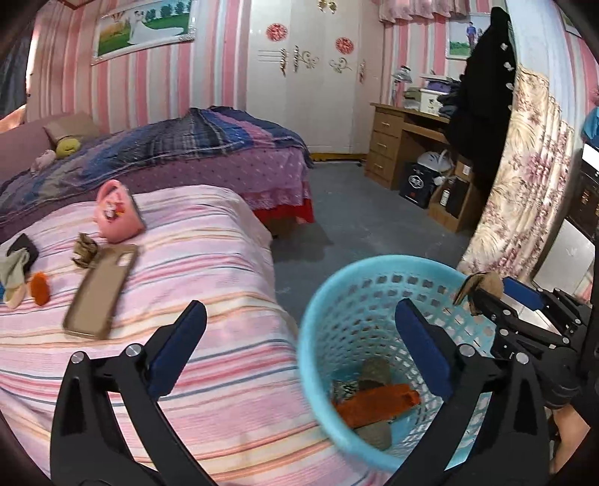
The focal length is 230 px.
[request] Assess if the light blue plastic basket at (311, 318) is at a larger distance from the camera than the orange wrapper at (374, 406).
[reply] no
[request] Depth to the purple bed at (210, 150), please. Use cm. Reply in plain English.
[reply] Measured from the camera, the purple bed at (210, 150) is 77.8 centimetres away.
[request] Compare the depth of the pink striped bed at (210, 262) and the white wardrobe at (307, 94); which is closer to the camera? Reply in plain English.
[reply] Comparing the pink striped bed at (210, 262) with the white wardrobe at (307, 94), the nearer to the camera is the pink striped bed.
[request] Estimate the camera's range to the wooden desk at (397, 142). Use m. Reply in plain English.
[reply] In this image, the depth of the wooden desk at (397, 142) is roughly 1.670 metres.
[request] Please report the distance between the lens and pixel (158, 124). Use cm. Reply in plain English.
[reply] The z-distance from the camera to pixel (158, 124) is 155.0 centimetres.
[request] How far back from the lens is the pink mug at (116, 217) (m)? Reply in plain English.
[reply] From where the picture was taken, the pink mug at (116, 217) is about 0.247 metres away.
